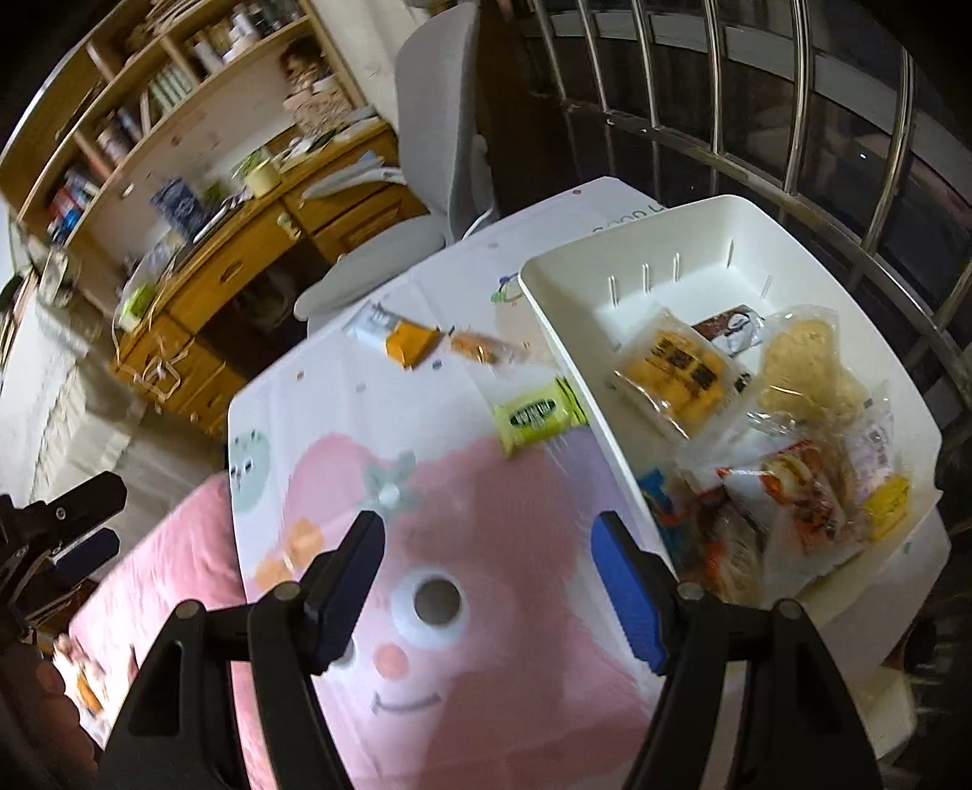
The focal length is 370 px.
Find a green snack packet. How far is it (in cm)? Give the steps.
Pixel: (545, 412)
Edges: (528, 393), (547, 438)
Span in pixels = sqrt((547 - 528)^2 + (438 - 393)^2) = 49 px
True span ≈ 4.0 cm
Depth = focal length * true span / span in pixels = 370 * 4.0 / 49 = 30.2 cm
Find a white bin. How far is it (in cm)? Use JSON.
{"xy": [734, 253], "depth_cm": 29.8}
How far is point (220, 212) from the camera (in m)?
0.79
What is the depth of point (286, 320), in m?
1.33
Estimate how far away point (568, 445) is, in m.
0.29
